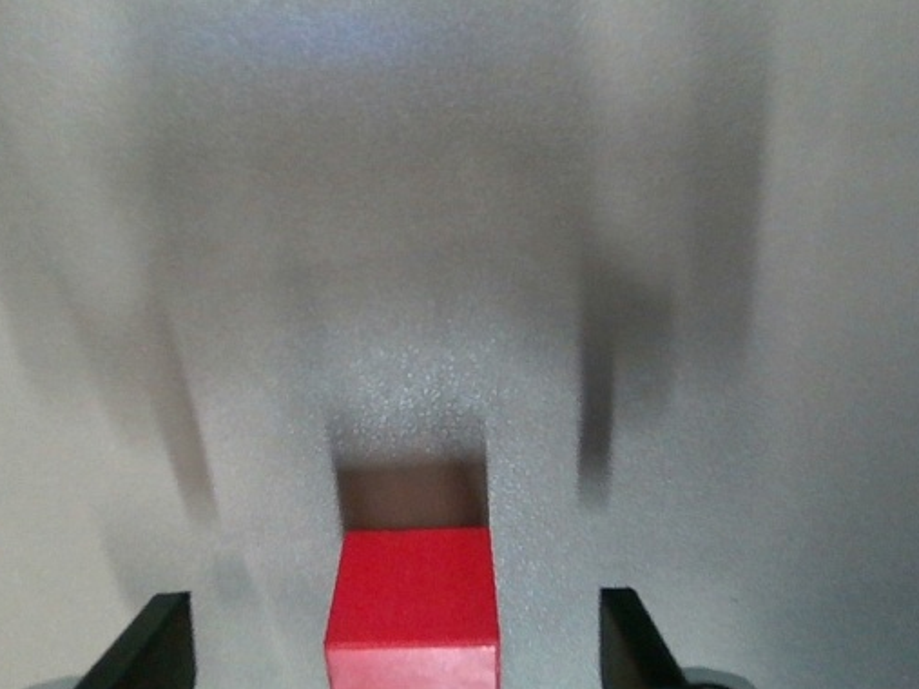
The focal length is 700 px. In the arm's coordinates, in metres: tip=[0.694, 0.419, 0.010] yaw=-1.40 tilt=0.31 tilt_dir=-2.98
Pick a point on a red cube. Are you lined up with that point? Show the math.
Red cube: pixel (412, 637)
Where the gripper would land: (396, 602)
Gap right in the picture ≈ 0.005 m
Gap up in the picture ≈ 0.014 m (as if seen from straight overhead; perspective puts the point's pixel below the landing spot)
Picture right, in the arm's axes = (cos(yaw), sin(yaw)) = (cos(-1.40), sin(-1.40)) = (0.170, -0.985)
Picture up, in the arm's axes = (-sin(yaw), cos(yaw)) = (0.985, 0.170)
Move = gap right × picture right + gap up × picture up = 0.005 × (0.170, -0.985) + 0.014 × (0.985, 0.170) = (0.015, -0.003) m
Goal = tip + move = (0.694, 0.419) + (0.015, -0.003) = (0.709, 0.416) m
Distance to move = √(0.015² + (-0.003)²) = 0.015 m
Lined up (within 0.02 m)? 0.015 < 0.02, so yes
